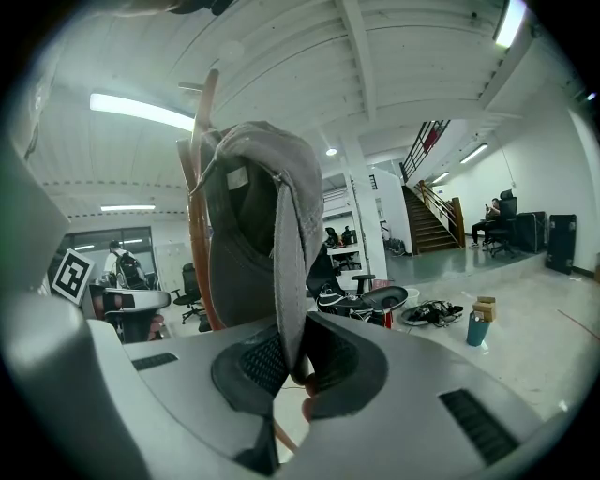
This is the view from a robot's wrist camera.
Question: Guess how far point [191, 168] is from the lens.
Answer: 16.1 cm

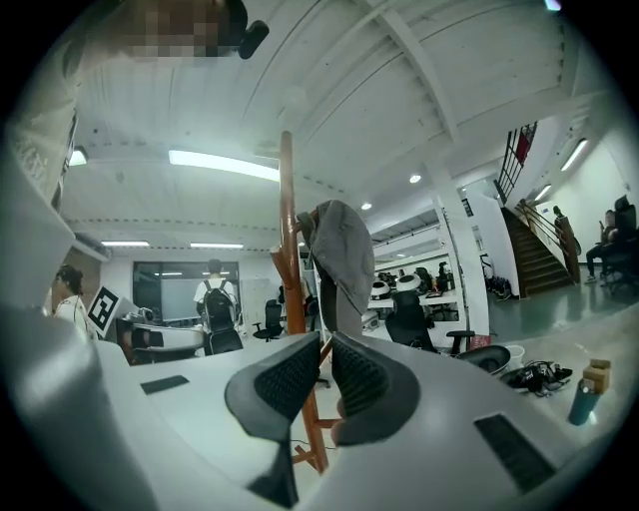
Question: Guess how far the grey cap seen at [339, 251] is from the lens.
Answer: 21.7 cm

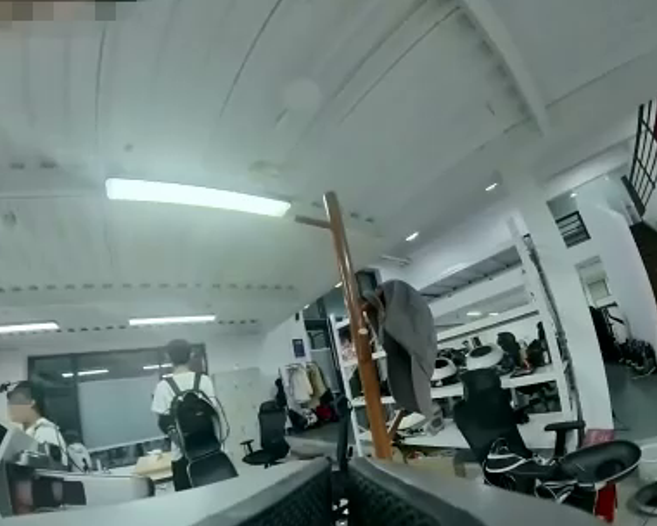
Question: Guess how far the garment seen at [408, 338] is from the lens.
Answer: 44.1 cm

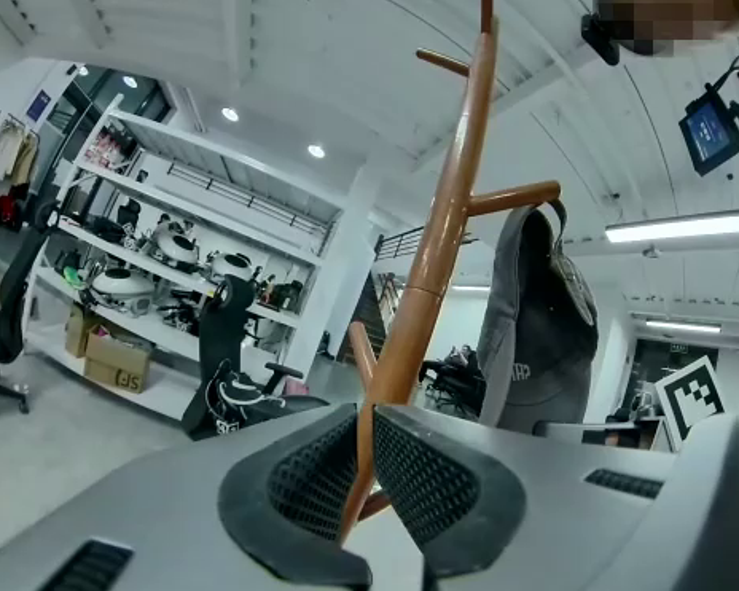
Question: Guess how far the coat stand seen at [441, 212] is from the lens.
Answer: 18.3 cm

